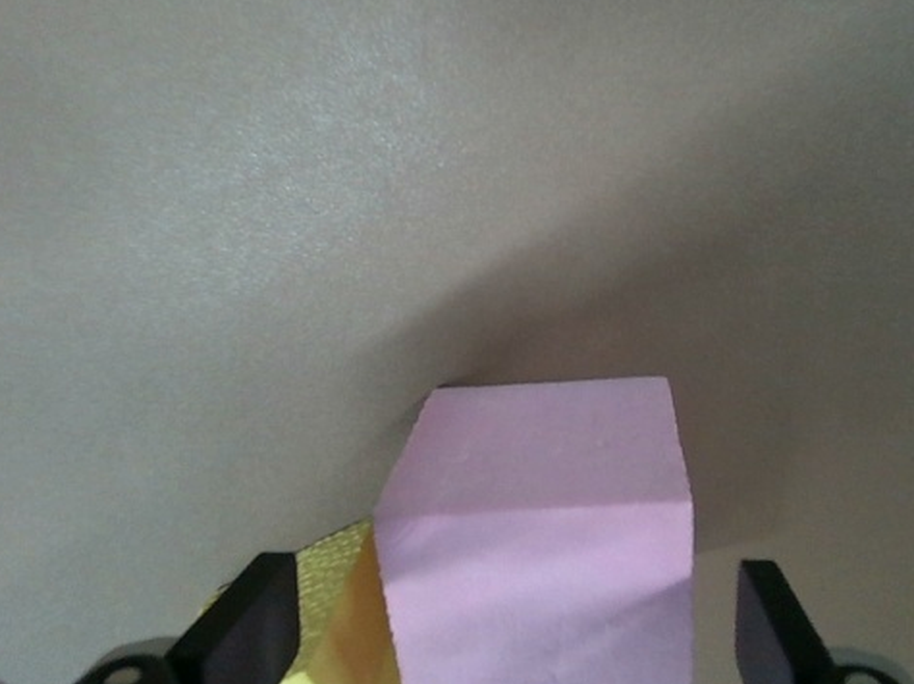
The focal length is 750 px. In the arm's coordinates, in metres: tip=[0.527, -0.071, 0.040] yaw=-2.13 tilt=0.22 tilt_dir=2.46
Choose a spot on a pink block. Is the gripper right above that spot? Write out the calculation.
Pink block: at (535, 509)
Spot straight below the gripper: (518, 598)
Error right in the image ~ 0.006 m
Error up in the image ~ 0.030 m
Image right, in the arm's axes = (cos(yaw), sin(yaw)) = (cos(-2.13), sin(-2.13)) = (-0.531, -0.848)
Image up, in the arm's axes = (-sin(yaw), cos(yaw)) = (0.848, -0.531)
Move = error right * image right + error up * image up = 0.006 * (-0.531, -0.848) + 0.030 * (0.848, -0.531) = (0.022, -0.021) m
New position = tip + move = (0.527, -0.071) + (0.022, -0.021) = (0.549, -0.092) m
Length of the move = sqrt(0.022**2 + (-0.021)**2) = 0.030 m
Lined up (within 0.02 m)? 0.030 >= 0.02, so no
